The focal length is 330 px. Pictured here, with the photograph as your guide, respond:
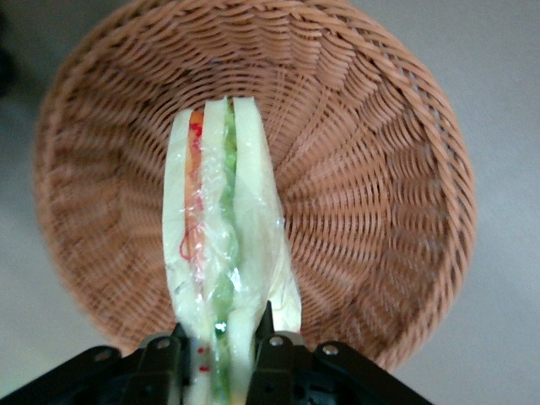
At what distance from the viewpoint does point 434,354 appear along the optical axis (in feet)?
0.922

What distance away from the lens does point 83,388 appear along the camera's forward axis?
0.095 m

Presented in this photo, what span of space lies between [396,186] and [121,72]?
0.644ft

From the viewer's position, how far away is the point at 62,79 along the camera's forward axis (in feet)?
0.653

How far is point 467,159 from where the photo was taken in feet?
0.581

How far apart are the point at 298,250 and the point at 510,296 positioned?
0.557 ft

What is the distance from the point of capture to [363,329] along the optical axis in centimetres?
24.3

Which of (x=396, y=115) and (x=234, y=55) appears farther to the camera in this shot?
(x=234, y=55)

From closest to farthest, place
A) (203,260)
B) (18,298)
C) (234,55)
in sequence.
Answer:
(203,260) < (234,55) < (18,298)

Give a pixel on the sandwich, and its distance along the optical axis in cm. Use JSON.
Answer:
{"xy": [221, 245], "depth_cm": 12.9}

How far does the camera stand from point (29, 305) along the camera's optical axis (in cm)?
34.2

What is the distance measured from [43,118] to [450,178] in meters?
0.252

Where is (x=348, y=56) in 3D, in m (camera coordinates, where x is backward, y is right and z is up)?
(-0.181, 0.042, 0.084)

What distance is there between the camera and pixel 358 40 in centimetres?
16.9

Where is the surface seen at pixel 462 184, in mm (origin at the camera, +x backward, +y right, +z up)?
(-180, 106, 12)

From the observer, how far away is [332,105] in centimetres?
21.7

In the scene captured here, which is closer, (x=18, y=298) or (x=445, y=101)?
(x=445, y=101)

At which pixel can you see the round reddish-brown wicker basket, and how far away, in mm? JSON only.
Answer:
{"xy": [371, 194], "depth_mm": 230}

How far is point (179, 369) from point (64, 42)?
0.852 ft
